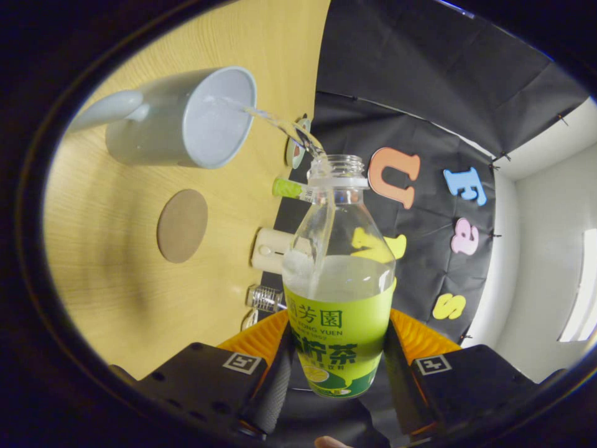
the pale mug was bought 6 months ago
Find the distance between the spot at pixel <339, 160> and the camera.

3.9 inches

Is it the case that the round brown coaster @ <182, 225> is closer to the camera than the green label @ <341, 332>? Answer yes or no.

no

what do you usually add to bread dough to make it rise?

yeast

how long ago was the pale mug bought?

6 months ago

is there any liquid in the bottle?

yes, there is

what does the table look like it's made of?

it looks like it's made of light wood.

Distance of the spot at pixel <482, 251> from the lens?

33.2 inches

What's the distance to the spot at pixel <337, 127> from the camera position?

34.3 inches

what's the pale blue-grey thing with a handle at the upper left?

a mug

